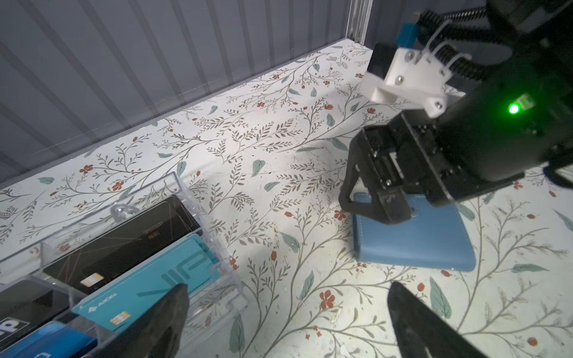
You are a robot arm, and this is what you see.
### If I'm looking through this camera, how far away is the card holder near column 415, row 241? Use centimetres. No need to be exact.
19

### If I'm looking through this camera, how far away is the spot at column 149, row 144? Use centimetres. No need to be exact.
34

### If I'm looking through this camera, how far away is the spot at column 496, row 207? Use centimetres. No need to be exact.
24

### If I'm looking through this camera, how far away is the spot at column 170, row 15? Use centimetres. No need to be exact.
33

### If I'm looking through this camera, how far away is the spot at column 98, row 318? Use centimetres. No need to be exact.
15

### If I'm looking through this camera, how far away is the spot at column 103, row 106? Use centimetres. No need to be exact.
36

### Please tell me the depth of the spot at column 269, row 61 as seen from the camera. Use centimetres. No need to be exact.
48

